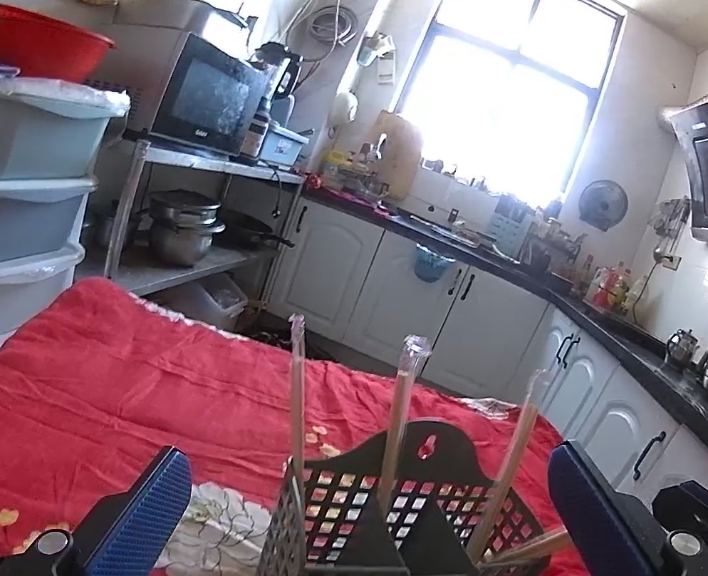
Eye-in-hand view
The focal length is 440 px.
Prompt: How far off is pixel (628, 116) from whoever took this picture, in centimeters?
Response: 217.3 cm.

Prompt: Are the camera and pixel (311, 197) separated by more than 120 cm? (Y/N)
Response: Y.

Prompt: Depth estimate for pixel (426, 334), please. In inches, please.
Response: 80.1 in.

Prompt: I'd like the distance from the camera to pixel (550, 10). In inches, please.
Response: 89.0 in.

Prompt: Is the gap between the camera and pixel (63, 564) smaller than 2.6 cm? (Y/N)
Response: N.

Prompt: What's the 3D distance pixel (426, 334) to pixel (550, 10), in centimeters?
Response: 228.9 cm.

